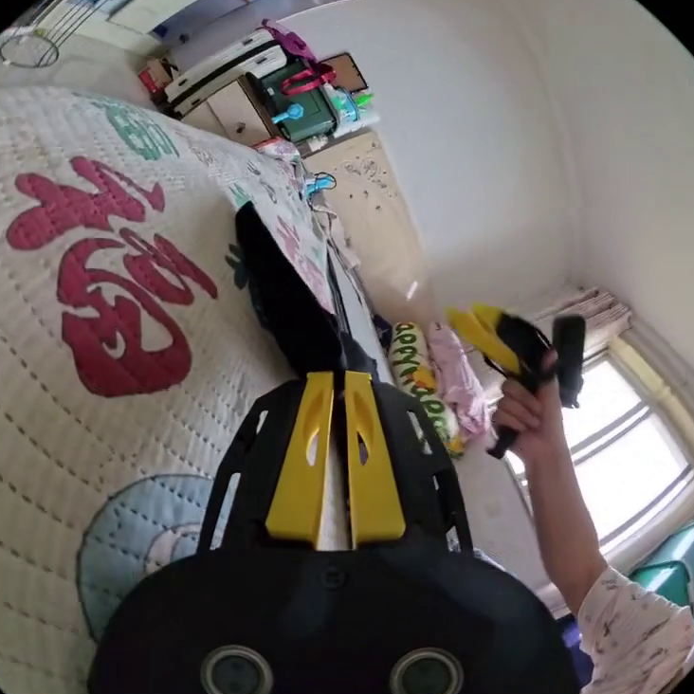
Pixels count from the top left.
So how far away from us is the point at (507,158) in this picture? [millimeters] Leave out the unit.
2581
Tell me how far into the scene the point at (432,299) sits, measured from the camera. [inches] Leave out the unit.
142.3
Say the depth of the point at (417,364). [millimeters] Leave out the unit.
2687
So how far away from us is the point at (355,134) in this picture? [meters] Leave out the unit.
2.336
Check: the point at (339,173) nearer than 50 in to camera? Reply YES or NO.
NO.
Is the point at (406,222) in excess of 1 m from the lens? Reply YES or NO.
YES.
